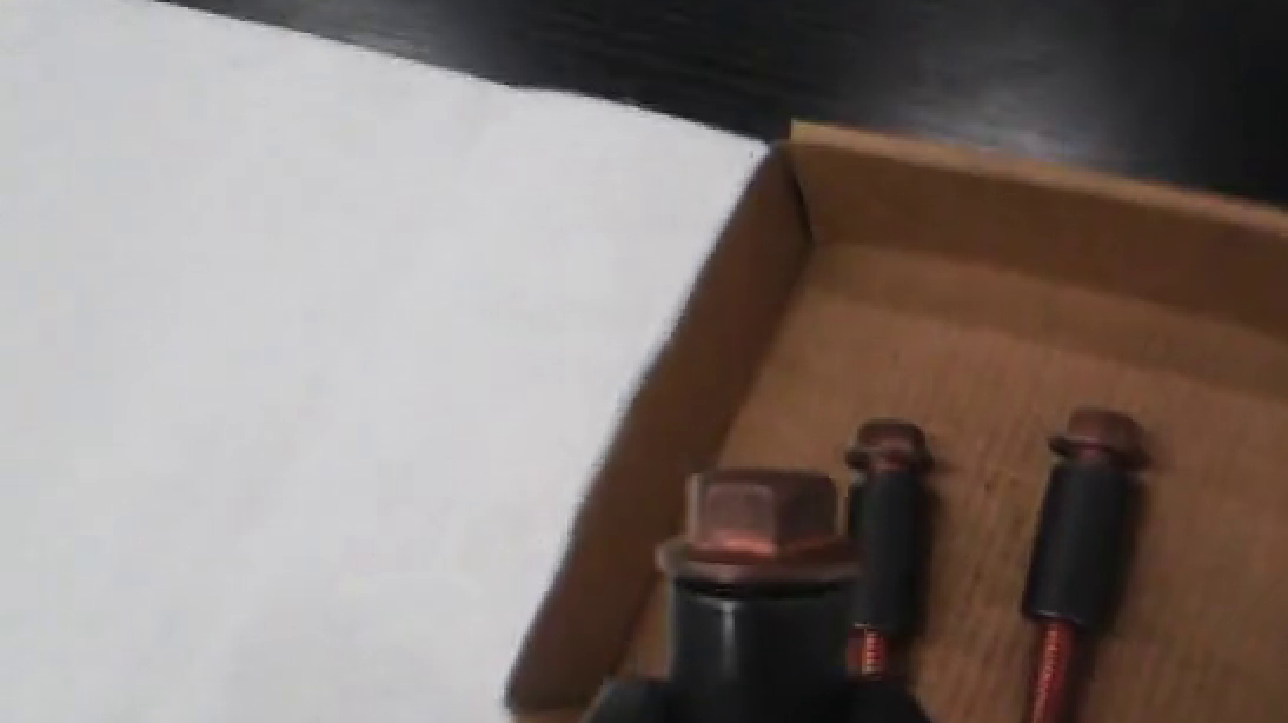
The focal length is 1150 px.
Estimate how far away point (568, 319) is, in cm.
31.0
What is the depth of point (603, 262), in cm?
31.3
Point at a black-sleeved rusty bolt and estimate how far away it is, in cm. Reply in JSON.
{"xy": [1086, 521], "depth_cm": 24.2}
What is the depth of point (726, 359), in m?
0.29
